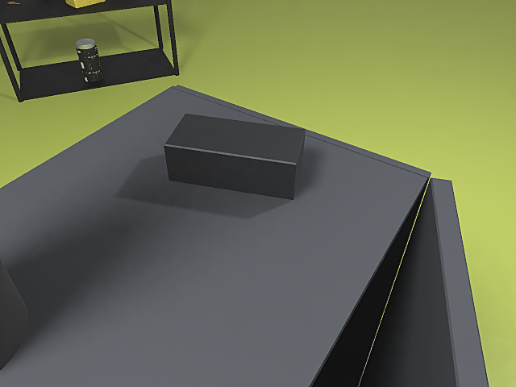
the depth at the box seen at x=235, y=156? around 0.272 metres
What's the depth to the spot at pixel x=332, y=56? around 1.733 metres
Give the depth of the spot at pixel x=442, y=226 relative to the camera. around 0.269 metres
Give me the range from the camera to the spot at pixel x=426, y=347. around 0.254 metres
Depth ordering question: the spot at pixel x=418, y=364 in front of the spot at pixel x=338, y=88 relative to the camera? yep
At what distance from the camera does the spot at pixel x=255, y=272 appear? around 0.241 metres
